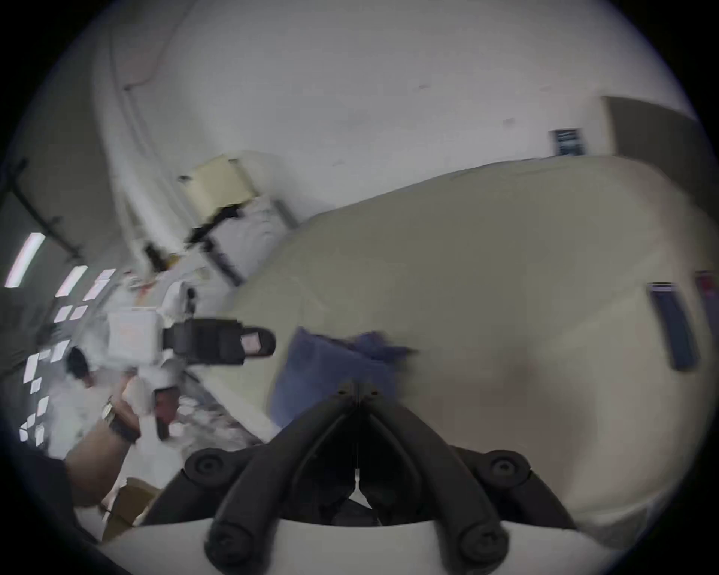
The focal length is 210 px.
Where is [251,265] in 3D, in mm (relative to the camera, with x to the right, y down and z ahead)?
(-692, -143, 1245)

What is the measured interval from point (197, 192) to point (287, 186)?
28.17 inches

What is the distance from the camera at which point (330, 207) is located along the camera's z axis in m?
1.417

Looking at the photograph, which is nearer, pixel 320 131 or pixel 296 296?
pixel 296 296

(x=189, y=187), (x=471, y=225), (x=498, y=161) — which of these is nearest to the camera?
(x=471, y=225)

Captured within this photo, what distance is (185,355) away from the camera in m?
0.160

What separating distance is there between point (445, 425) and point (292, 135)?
1557 millimetres

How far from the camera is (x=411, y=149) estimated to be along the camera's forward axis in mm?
943

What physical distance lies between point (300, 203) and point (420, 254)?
1.311 m

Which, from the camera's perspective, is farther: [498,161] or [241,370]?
[498,161]

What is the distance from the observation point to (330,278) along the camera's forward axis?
58.2 centimetres

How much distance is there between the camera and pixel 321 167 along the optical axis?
1216 mm

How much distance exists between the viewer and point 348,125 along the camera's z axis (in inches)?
37.86

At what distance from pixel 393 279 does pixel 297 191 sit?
1.312 m

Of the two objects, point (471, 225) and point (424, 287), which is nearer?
point (424, 287)

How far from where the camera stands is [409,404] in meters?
0.237

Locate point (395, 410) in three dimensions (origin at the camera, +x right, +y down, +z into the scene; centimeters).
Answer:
(1.4, 4.8, 7.4)

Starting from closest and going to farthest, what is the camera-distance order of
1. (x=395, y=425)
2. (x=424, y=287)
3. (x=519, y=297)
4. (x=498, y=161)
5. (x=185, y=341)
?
(x=395, y=425)
(x=185, y=341)
(x=519, y=297)
(x=424, y=287)
(x=498, y=161)

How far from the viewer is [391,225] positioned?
670mm

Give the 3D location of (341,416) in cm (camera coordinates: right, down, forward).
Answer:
(-0.7, 5.1, 7.5)

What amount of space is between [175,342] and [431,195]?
865 millimetres

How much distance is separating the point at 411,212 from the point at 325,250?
1.117ft

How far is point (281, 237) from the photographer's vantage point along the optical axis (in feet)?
4.809
